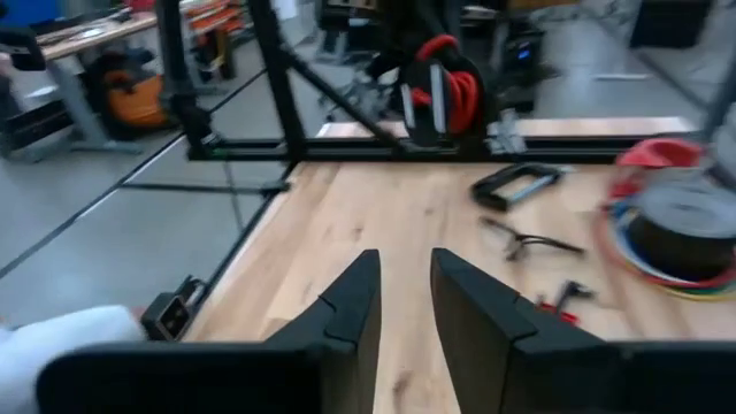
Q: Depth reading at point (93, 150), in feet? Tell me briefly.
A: Around 9.6 ft.
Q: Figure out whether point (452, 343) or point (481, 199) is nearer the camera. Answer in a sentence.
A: The nearer one is point (452, 343).
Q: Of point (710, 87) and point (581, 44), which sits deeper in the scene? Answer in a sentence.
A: Point (581, 44) is further.
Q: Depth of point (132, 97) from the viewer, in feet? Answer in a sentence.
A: Its depth is about 9.5 ft.
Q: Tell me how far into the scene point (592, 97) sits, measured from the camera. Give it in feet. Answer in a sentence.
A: I'd say 8.7 ft.
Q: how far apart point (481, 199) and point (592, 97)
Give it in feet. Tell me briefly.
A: About 8.6 ft apart.
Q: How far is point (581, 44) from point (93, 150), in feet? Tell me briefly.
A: 14.7 ft
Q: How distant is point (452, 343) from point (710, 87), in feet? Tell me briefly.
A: About 11.5 ft.
